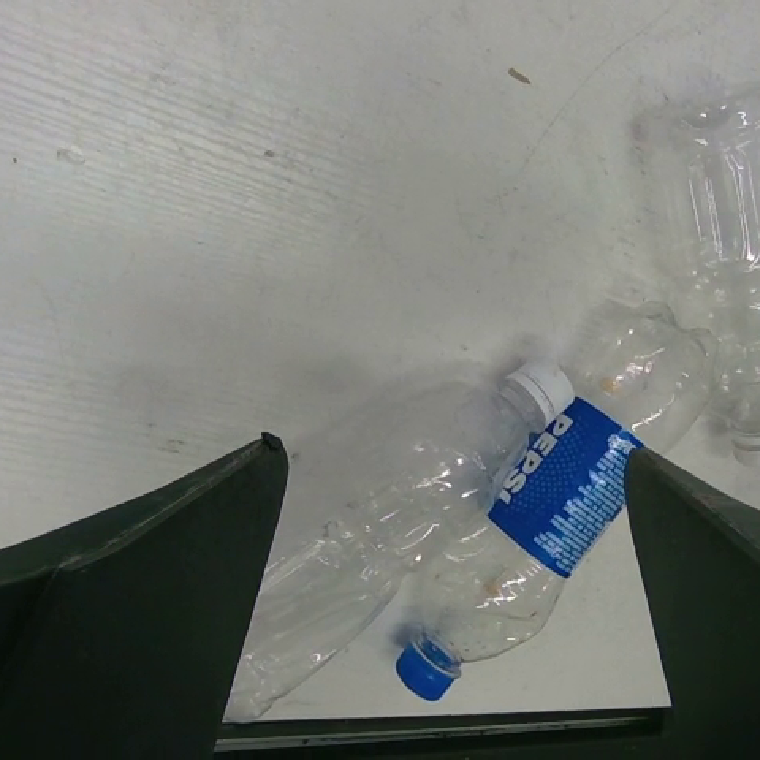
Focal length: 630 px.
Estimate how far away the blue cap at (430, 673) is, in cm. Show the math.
Physical size ≈ 2.9 cm
Edge pixels: (404, 651), (449, 688)
Size in pixels = √((449 − 404)² + (688 − 651)²) = 58 px
Depth = focal length × physical size / size in pixels = 630 × 2.9 / 58 = 31.5 cm
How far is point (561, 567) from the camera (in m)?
0.303
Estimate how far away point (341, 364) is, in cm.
29.0
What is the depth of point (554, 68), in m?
0.300
